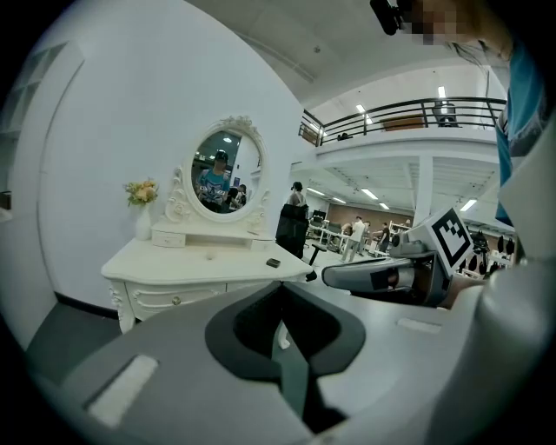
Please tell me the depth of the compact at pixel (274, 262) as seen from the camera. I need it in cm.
about 68.0 cm
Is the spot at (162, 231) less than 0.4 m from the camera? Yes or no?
no
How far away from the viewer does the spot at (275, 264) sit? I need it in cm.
about 66.8 cm
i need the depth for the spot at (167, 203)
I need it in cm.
about 60.5 cm
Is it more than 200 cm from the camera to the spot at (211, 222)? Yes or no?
no
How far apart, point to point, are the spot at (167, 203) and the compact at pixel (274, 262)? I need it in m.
about 0.691 m
